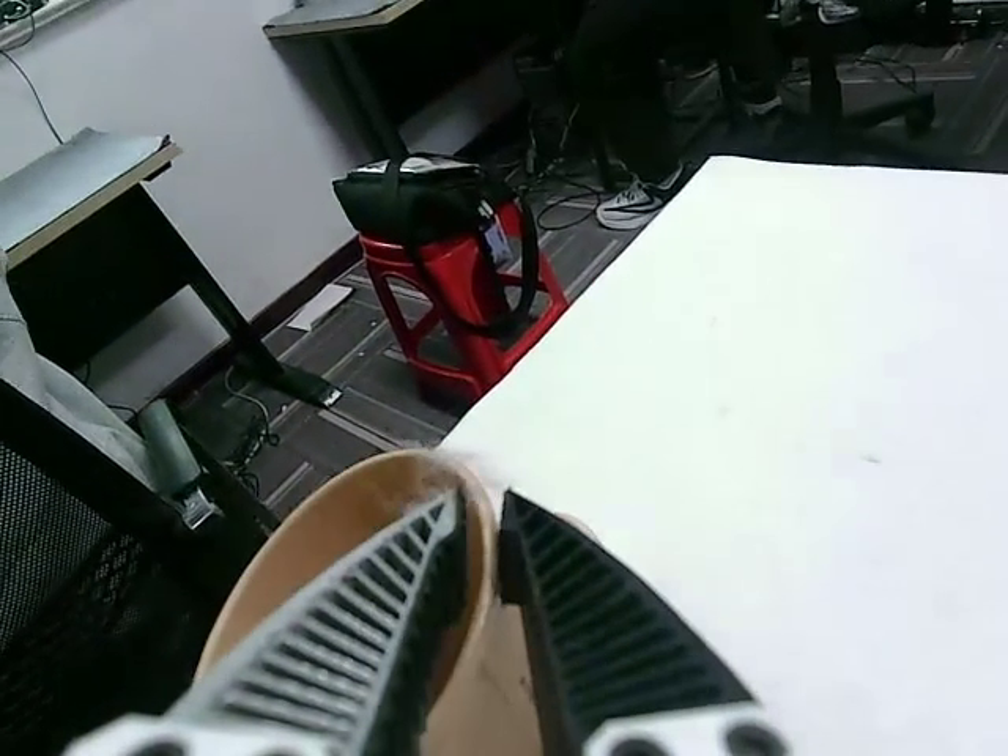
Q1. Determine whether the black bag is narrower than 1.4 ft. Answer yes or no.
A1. yes

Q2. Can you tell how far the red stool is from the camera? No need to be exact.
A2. 5 ft

